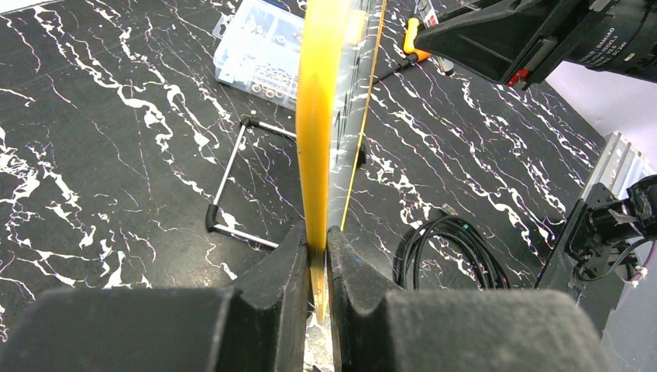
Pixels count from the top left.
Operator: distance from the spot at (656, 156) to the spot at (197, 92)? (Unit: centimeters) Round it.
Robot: roughly 93 centimeters
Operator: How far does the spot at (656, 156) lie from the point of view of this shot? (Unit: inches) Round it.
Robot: Somewhere near 28 inches.
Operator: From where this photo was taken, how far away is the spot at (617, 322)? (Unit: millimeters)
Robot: About 510 millimeters.
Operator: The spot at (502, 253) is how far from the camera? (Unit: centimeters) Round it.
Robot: About 49 centimeters.
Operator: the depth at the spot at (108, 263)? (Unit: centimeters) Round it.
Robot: Depth: 32 centimeters.
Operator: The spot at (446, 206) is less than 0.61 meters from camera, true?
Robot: Yes.
